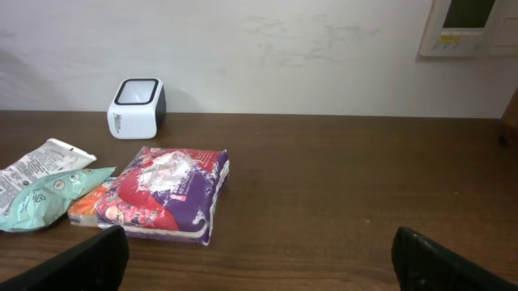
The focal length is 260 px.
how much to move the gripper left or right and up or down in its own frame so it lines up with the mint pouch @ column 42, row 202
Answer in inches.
9.4 inches left, then 4.2 inches down
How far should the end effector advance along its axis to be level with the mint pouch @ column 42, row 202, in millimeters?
161 millimeters
